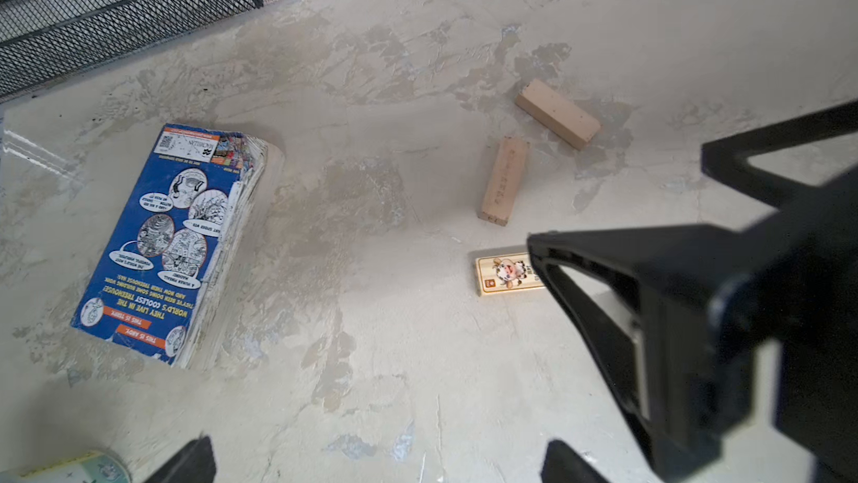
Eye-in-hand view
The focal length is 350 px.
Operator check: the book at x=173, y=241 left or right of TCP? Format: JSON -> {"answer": "left"}
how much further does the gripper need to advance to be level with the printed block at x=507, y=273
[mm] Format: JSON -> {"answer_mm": 176}
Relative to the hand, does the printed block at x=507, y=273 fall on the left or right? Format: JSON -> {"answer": "right"}
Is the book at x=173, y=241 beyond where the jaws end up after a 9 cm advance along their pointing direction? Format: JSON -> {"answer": true}
